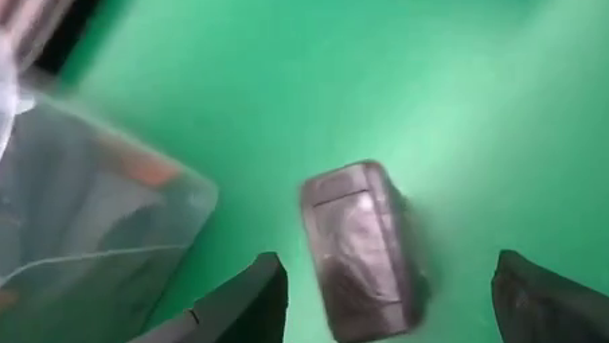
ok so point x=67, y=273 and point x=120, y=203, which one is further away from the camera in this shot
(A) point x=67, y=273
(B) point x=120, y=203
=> B
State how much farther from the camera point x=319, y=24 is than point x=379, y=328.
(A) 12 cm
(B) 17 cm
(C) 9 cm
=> A
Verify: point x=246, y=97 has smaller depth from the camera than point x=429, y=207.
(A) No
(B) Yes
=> A
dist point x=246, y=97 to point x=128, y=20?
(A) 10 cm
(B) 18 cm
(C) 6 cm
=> A
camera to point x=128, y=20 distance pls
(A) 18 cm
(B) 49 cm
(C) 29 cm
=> C
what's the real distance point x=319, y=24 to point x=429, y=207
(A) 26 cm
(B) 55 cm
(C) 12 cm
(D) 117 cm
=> C
